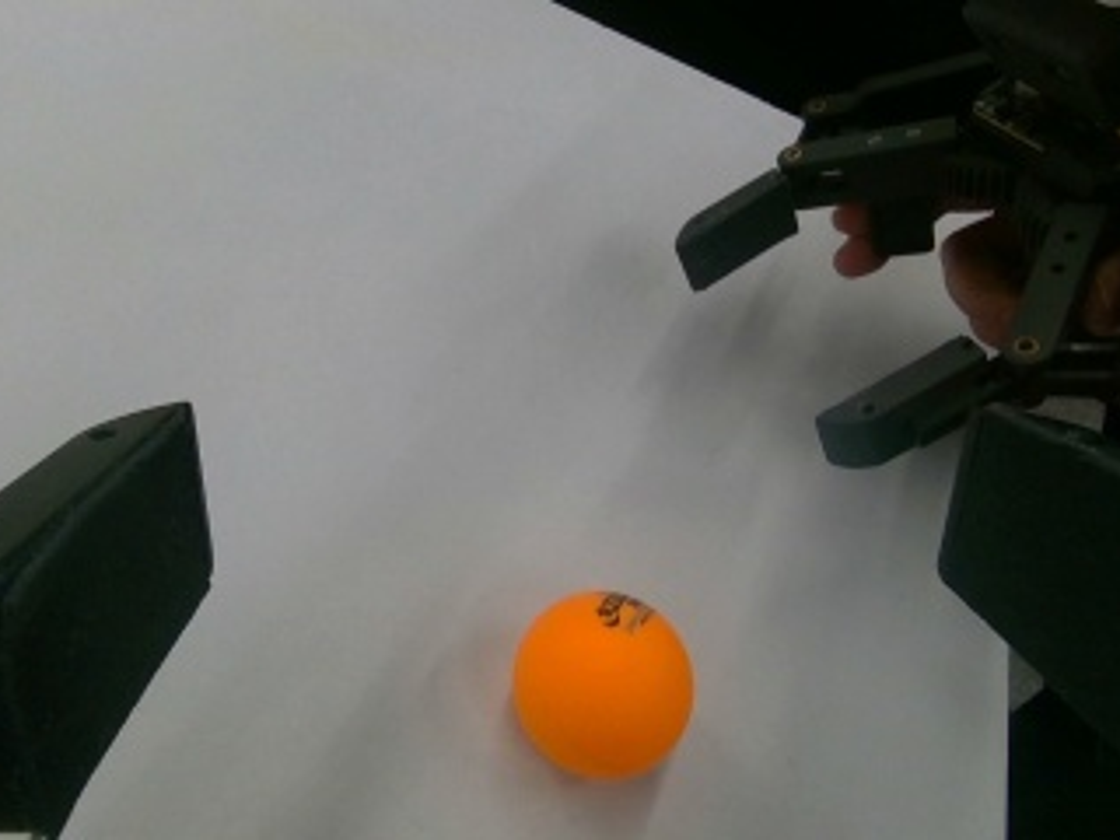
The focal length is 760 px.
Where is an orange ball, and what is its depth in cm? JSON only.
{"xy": [603, 677], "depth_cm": 15.4}
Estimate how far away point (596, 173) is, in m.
0.330
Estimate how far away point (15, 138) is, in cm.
25.9
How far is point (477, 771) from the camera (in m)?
0.172
